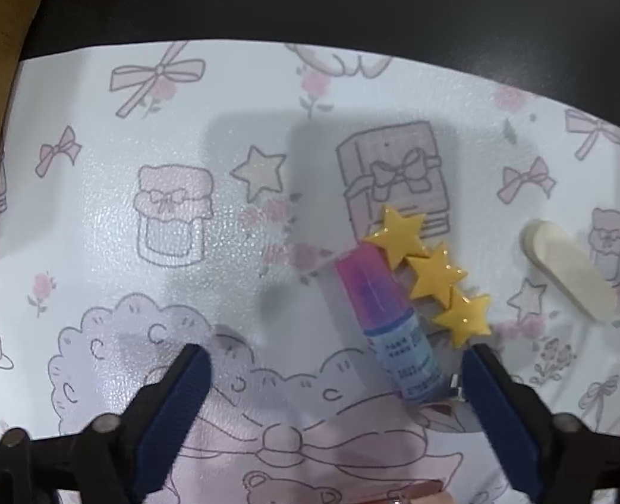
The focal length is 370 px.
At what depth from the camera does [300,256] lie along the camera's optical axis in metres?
0.13

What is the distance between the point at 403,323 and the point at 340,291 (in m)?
0.03

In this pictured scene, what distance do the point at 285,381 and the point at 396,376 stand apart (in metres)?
0.04

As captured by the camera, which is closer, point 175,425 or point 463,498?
point 175,425

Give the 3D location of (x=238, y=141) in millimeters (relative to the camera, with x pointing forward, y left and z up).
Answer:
(124, 26, 39)

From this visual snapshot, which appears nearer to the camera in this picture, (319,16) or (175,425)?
(175,425)

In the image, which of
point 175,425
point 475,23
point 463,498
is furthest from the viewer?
point 463,498

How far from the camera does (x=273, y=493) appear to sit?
0.14 metres

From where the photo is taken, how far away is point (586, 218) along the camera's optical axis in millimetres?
127

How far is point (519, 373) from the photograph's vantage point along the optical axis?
0.14m

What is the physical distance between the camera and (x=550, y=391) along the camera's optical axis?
0.446 feet

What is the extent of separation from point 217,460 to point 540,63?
0.22 meters

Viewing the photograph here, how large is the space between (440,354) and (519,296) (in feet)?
0.14

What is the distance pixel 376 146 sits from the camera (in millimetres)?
124

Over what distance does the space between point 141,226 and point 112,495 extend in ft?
0.33

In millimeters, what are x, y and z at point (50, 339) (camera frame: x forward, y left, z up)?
(134, 120, -40)

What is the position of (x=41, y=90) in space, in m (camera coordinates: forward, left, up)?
(0.121, 0.124, 0.072)

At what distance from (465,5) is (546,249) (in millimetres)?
107

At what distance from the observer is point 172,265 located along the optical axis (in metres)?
0.13

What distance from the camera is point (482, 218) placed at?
0.417ft

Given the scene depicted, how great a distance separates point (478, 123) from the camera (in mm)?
123

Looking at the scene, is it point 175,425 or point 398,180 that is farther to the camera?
point 398,180

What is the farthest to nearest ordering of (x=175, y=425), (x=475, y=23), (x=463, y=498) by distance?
(x=463, y=498) → (x=475, y=23) → (x=175, y=425)
